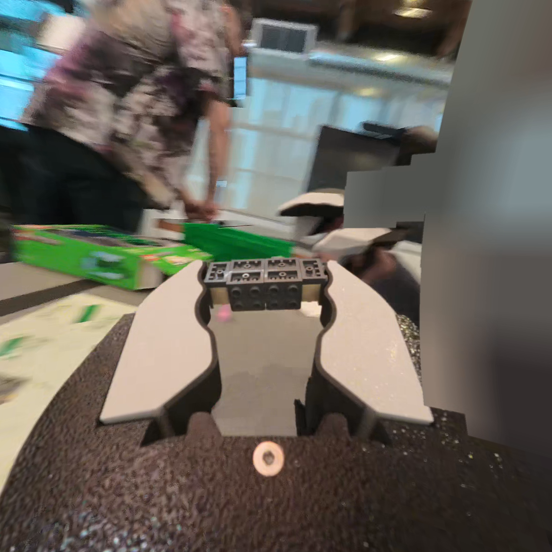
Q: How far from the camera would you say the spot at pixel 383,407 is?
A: It's 6.3 cm away.
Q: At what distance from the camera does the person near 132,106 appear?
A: The depth is 75.3 cm.
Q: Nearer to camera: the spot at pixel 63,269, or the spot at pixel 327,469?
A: It's the spot at pixel 327,469.
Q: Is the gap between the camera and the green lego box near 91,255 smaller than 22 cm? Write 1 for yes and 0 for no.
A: 0
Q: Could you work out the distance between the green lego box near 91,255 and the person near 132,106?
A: The distance is about 53.8 cm.
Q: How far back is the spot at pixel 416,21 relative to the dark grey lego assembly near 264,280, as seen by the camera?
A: Just about 292.1 cm.
